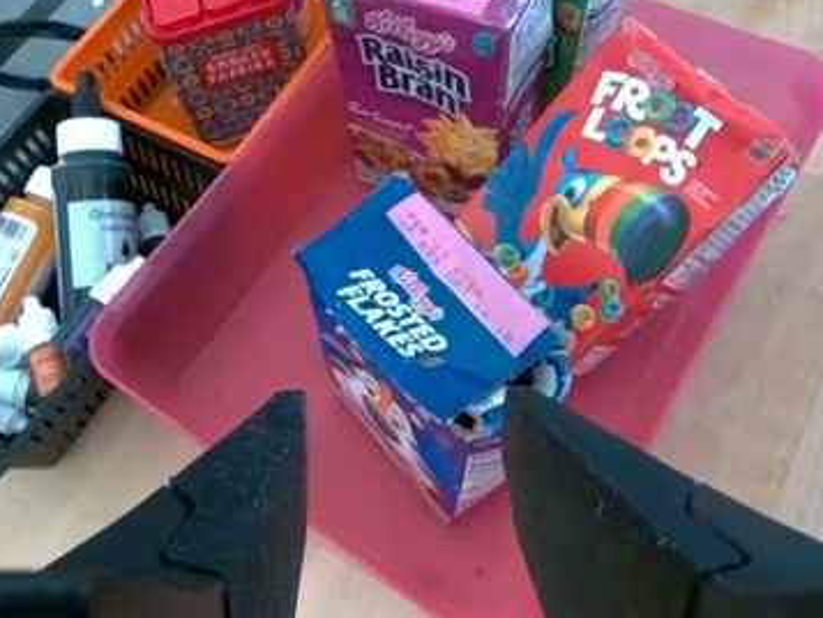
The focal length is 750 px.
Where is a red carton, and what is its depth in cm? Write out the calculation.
Location: (651, 164)
Edges: (540, 117), (700, 273)
Apparent size = √((700 − 540)² + (273 − 117)²) = 223 px
True size ≈ 7.8 cm
Distance from the camera = focal length × true size / apparent size = 750 × 7.8 / 223 = 26.2 cm
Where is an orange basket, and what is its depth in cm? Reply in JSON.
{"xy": [118, 54], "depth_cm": 37.2}
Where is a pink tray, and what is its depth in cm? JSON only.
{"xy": [204, 333], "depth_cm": 32.9}
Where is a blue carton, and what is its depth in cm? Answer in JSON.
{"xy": [434, 333], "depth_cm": 19.8}
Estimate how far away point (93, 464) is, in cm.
32.2
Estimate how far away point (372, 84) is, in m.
0.293
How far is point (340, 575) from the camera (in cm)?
28.9
